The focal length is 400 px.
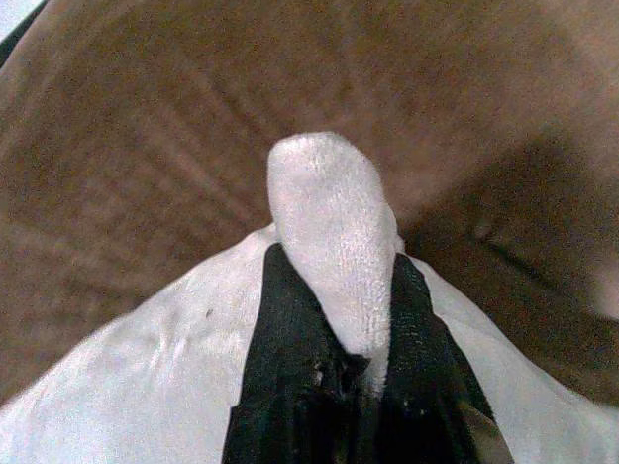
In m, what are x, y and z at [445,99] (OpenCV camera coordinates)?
(0.100, -0.097, 0.295)

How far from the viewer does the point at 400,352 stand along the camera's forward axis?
0.062m

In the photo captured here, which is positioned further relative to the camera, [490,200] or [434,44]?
[490,200]

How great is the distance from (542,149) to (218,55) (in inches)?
10.66

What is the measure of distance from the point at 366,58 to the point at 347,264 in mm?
287

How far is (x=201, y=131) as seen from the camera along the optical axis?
1.303 feet

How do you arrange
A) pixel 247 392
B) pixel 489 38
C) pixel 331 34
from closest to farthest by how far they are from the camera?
pixel 247 392, pixel 489 38, pixel 331 34

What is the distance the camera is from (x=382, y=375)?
61 millimetres

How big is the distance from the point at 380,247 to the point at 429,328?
1.5cm

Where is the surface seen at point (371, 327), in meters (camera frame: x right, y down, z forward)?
(0.010, 0.015, 0.063)

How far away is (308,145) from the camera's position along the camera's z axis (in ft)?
0.221

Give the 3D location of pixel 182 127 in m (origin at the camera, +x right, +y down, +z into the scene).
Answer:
(-0.126, -0.104, 0.397)

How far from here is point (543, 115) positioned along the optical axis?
0.861 feet

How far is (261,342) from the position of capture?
0.065 meters

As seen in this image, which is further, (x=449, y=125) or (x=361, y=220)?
(x=449, y=125)

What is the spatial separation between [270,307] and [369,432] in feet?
0.082

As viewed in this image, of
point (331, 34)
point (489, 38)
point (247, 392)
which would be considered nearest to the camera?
point (247, 392)

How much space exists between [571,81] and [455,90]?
0.071 metres

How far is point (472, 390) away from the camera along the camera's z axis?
0.203 ft

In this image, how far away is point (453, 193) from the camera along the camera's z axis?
0.352 metres

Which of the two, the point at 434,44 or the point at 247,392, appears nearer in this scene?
the point at 247,392

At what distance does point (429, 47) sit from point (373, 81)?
0.051 meters

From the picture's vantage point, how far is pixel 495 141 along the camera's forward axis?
290 mm
